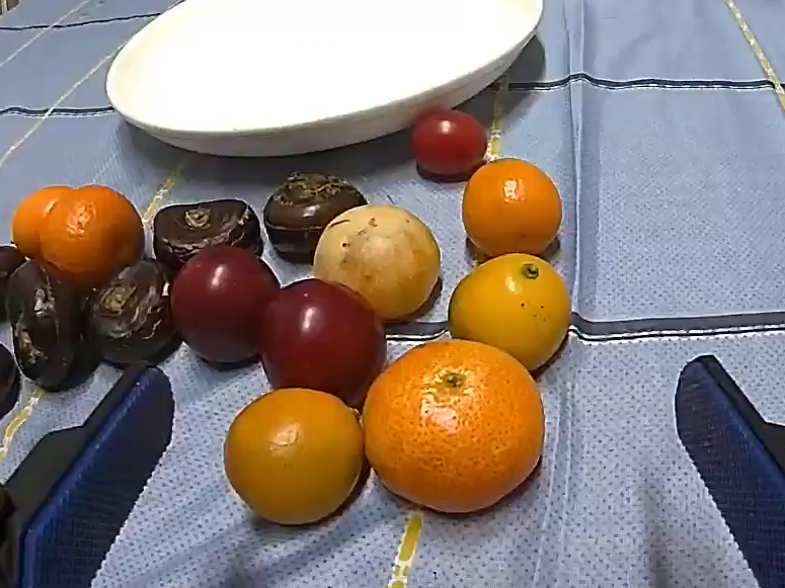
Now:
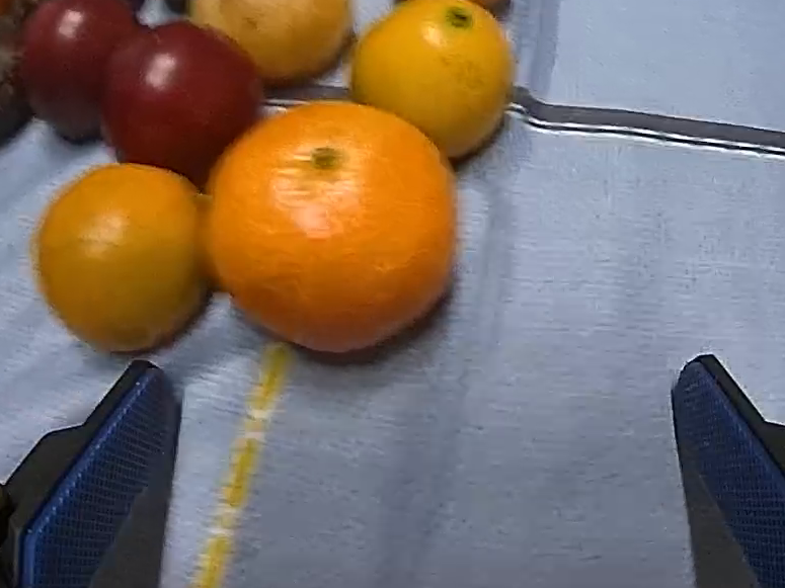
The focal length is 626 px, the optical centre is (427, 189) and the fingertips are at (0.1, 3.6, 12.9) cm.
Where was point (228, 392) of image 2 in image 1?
[377, 550]
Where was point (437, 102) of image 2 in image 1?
[520, 334]
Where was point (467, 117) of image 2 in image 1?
[542, 343]
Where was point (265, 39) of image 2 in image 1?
[380, 291]
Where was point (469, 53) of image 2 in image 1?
[539, 297]
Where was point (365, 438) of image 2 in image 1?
[486, 572]
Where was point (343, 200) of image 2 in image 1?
[469, 407]
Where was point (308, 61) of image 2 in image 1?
[413, 304]
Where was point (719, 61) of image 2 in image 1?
[723, 261]
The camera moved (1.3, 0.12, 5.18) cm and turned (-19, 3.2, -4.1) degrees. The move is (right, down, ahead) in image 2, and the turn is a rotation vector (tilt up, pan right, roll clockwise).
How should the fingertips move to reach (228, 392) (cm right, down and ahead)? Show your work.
Match in image 1: (377, 550)
Lens distortion: large, but it has little effect on this depth
Corrected for the turn = (377, 550) rotated by (19, -3.2, 4.1) degrees = (333, 307)
Parallax in x = 333 - 228 = 105 px
Pixels from centre = 333 - 427 = -94 px
Depth = (focal length * move right - pixels from centre * move ahead) / parallax = (626 * 1.3 - (-94) * 5.18) / 105 = (813.8 - (-486.92)) / 105 = 1300.72 / 105 = 12.4 cm
Right of the camera: about -4.3 cm
Down from the camera: about 4.3 cm
From the fingertips = (right, down, depth) - fingertips = (-4.3, 4.3, 12.4) - (0.1, 3.6, 12.9) = (-4.4, 0.7, -0.5) cm
Would the fingertips close on that exact spot? maybe
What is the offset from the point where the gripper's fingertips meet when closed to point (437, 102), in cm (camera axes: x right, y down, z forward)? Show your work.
Match in image 1: (520, 334)
Lens distortion: small
Corrected for the turn = (520, 334) rotated by (19, -3.2, 4.1) degrees = (480, 128)
Parallax in x = 480 - 437 = 43 px
Pixels from centre = 480 - 427 = 53 px
Depth = (focal length * move right - pixels from centre * move ahead) / parallax = (626 * 1.3 - 53 * 5.18) / 43 = (813.8 - 274.54) / 43 = 539.26 / 43 = 12.5 cm
Right of the camera = (x - centre x) * depth / focal length = (437 - 427) * 12.5 / 626 = 0.2 cm
Down from the camera = (y - centre y) * depth / focal length = (102 - 189) * 12.5 / 626 = -1.7 cm
From the fingertips = (right, down, depth) - fingertips = (0.2, -1.7, 12.5) - (0.1, 3.6, 12.9) = (0.1, -5.3, -0.4) cm
Would the fingertips close on that exact spot? no
